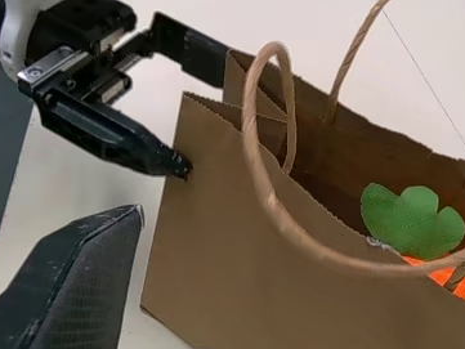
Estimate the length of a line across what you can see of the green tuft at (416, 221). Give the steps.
Physical size ≈ 5.1 cm
Edge pixels: (362, 219), (464, 224)
Size in the image = √((464 − 362)² + (224 − 219)²) = 102 px
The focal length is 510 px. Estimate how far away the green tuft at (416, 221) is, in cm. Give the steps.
Distance from the camera = focal length × physical size / size in the image = 510 × 5.1 / 102 = 25.5 cm
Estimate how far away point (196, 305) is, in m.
0.286
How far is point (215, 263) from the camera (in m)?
0.256
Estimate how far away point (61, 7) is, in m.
0.240
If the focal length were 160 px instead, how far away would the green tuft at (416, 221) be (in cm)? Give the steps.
Distance from the camera = focal length × physical size / size in the image = 160 × 5.1 / 102 = 8.0 cm
